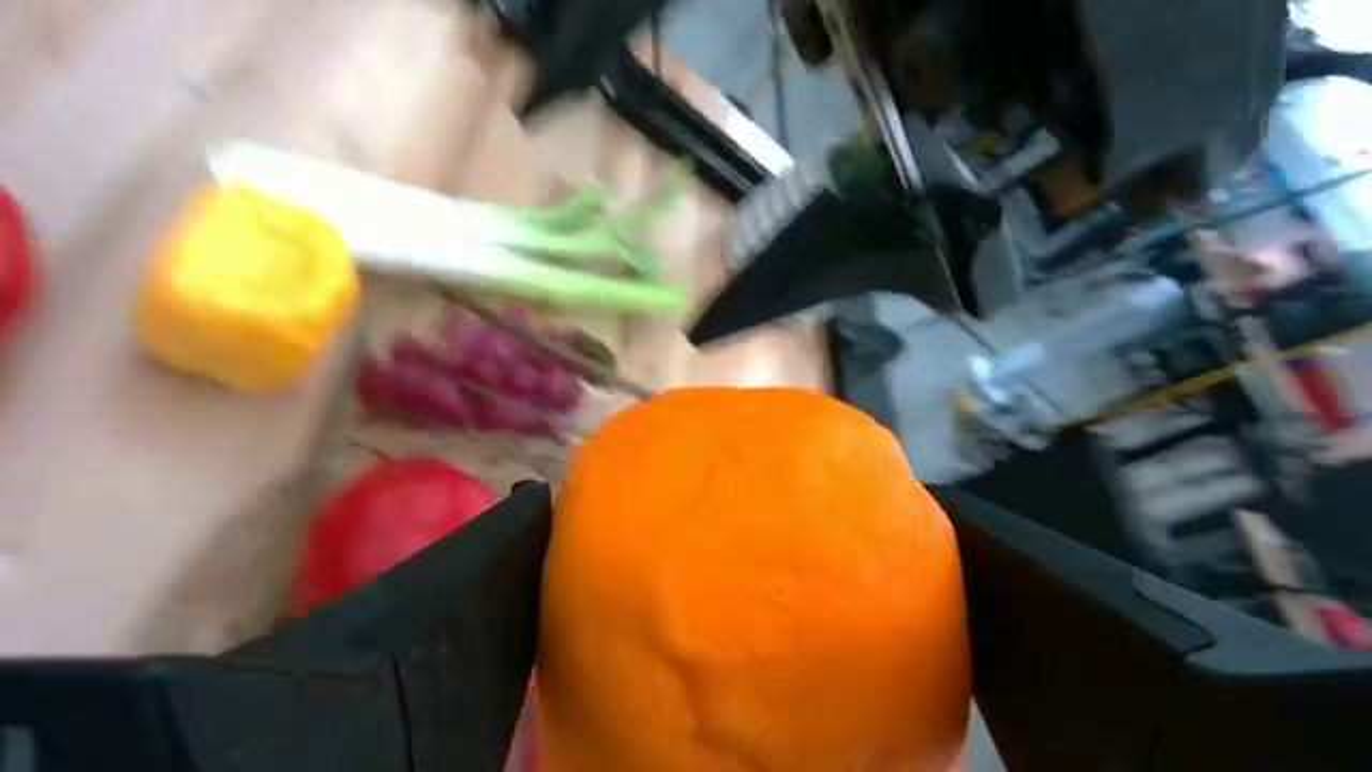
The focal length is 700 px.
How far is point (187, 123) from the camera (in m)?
0.342
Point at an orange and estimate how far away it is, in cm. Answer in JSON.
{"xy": [747, 580], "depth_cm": 7.8}
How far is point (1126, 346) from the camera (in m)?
3.538
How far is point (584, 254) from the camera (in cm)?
46.8
